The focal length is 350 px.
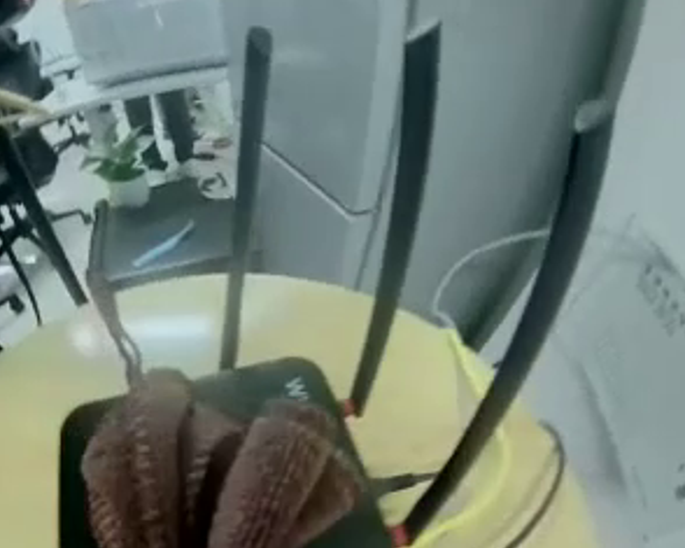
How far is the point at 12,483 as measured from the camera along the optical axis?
0.445 ft

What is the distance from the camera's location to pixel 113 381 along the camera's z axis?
0.226m

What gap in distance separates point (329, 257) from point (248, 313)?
0.301m

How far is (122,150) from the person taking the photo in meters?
0.761

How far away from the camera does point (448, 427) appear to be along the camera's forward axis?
26.1 centimetres

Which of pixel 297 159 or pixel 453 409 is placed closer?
pixel 453 409

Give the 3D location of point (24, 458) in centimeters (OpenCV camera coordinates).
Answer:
(-21.8, 12.0, 15.3)

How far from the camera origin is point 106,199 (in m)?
0.883

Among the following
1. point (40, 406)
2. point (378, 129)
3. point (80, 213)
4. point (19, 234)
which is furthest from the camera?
point (80, 213)

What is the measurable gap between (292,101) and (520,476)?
0.577 m

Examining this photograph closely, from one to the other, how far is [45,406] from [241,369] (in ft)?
0.547

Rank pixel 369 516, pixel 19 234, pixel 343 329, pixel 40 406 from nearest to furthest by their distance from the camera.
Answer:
pixel 369 516 → pixel 40 406 → pixel 343 329 → pixel 19 234

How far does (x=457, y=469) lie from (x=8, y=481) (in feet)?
0.924

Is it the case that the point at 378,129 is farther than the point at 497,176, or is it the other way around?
the point at 497,176

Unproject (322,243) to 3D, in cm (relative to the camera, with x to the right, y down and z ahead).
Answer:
(-3.1, -5.0, 60.9)

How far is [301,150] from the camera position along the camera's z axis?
602 millimetres

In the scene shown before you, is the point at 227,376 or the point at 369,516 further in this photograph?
the point at 227,376

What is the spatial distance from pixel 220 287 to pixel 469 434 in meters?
0.264

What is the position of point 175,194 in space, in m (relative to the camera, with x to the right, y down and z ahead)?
(-0.428, -0.236, 0.911)

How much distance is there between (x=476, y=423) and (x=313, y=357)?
0.561 ft

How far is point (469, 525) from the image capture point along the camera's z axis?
20.5cm

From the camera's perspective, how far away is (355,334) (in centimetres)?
31.5

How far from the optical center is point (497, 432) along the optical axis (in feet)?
0.848
